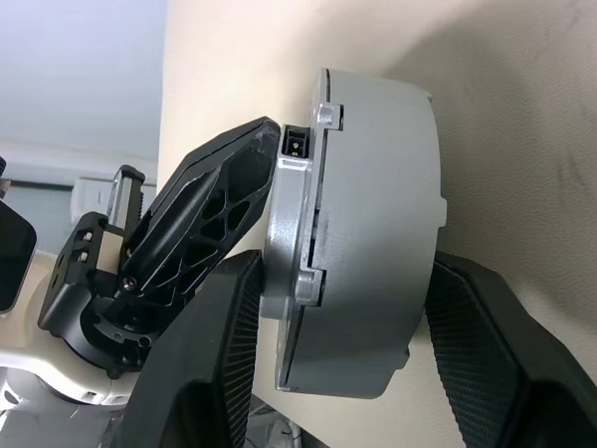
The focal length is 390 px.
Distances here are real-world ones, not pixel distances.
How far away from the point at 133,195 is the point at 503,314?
0.499 ft

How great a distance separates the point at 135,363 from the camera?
0.14m

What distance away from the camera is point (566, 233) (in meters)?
0.09

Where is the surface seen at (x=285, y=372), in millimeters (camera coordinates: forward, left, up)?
(96, 3, -36)

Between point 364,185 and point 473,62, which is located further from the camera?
point 473,62

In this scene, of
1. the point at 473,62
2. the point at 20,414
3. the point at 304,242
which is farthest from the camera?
the point at 20,414

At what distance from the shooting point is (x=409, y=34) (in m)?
0.14

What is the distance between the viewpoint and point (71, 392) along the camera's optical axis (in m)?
0.14

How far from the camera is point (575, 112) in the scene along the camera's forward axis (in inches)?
3.43

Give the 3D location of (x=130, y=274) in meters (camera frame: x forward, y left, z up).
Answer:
(0.129, 0.055, -0.017)

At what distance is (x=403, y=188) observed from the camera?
0.08 meters

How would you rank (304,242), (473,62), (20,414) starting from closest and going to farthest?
(304,242), (473,62), (20,414)

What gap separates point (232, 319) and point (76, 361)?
0.334ft

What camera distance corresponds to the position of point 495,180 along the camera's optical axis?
4.04 inches

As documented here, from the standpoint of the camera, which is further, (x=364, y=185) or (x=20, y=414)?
(x=20, y=414)

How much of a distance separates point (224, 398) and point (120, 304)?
8.6 centimetres

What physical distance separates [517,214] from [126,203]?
0.14 m

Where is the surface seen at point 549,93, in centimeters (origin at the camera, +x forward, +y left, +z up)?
(9.2, -5.9, 3.1)

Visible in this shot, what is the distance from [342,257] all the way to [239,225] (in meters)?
0.05

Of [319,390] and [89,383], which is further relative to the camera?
[89,383]

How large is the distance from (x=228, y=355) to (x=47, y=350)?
0.344 ft

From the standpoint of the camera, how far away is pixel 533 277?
0.09m

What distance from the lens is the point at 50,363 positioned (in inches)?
5.18
